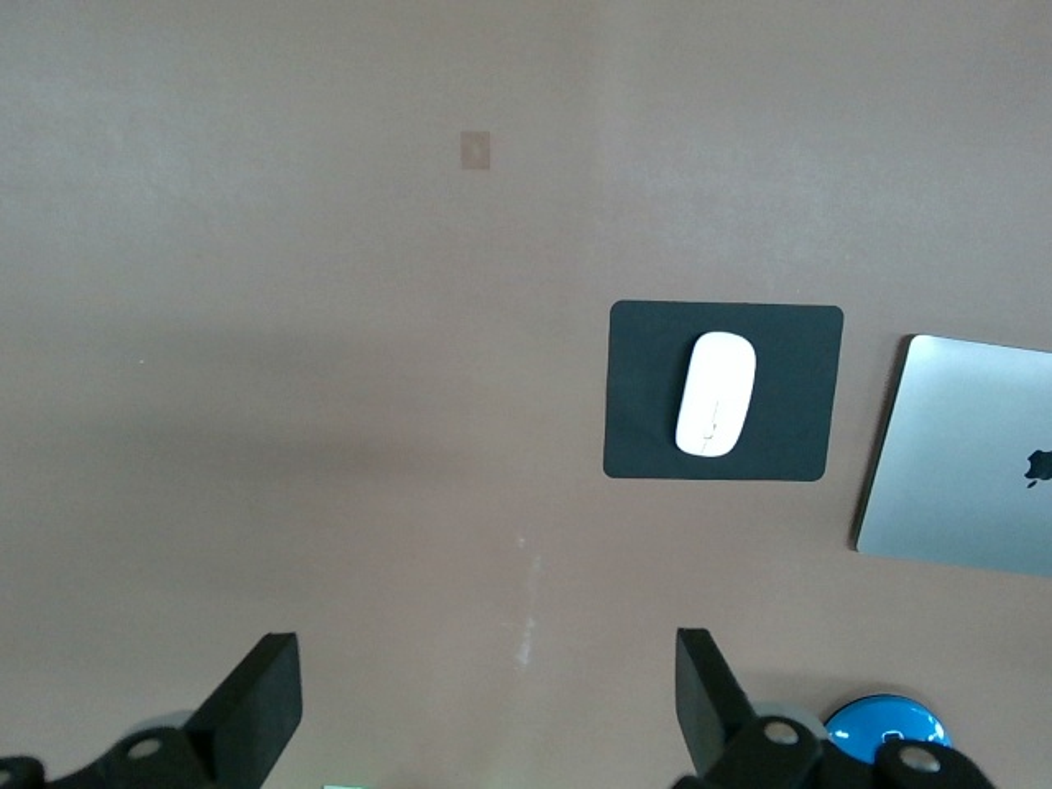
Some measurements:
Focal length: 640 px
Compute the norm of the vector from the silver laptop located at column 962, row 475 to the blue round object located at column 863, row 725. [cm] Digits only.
27.1
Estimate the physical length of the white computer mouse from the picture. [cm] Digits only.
10.9
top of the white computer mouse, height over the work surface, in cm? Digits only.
2.2
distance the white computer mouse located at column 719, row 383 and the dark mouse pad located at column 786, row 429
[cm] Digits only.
9.0
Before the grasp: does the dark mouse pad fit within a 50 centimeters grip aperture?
Yes.
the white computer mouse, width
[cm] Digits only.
5.9
